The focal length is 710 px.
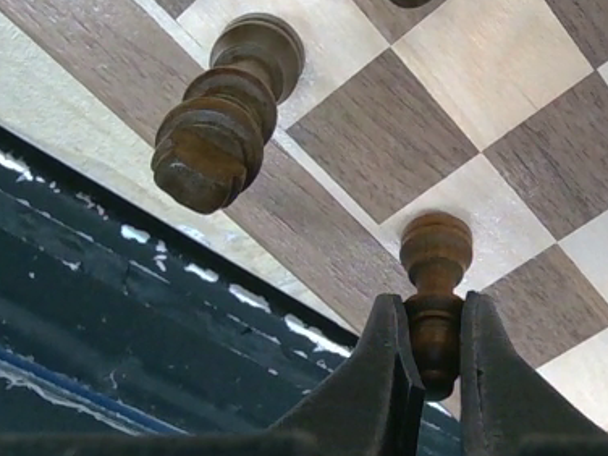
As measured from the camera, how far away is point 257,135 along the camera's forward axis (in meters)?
0.109

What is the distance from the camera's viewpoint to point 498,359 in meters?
0.101

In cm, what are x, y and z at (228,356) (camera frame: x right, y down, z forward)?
(-2.2, 3.9, 22.0)

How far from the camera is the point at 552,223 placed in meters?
0.158

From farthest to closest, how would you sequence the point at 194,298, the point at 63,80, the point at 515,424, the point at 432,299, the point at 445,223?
the point at 194,298, the point at 63,80, the point at 445,223, the point at 432,299, the point at 515,424

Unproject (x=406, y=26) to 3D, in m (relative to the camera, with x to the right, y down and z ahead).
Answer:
(0.021, -0.040, 0.139)

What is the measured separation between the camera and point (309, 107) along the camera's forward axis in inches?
5.96

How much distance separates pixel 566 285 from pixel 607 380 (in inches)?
1.42

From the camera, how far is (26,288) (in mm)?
215

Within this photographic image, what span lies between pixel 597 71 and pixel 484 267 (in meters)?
0.054

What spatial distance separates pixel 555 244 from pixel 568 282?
0.012 meters

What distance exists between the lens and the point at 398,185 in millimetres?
158

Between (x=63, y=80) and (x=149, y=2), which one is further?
(x=63, y=80)

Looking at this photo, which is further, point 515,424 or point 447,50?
point 447,50

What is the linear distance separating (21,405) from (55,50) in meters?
0.124

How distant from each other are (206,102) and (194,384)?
137 millimetres

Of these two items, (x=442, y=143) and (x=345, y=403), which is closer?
(x=345, y=403)

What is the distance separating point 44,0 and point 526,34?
95 mm

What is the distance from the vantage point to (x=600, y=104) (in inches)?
5.54

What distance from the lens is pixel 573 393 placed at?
184 mm

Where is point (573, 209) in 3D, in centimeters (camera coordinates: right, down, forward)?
(6.2, -0.4, 15.5)

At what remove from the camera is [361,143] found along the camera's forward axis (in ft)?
0.506

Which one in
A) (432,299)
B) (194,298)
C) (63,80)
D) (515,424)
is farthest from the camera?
(194,298)
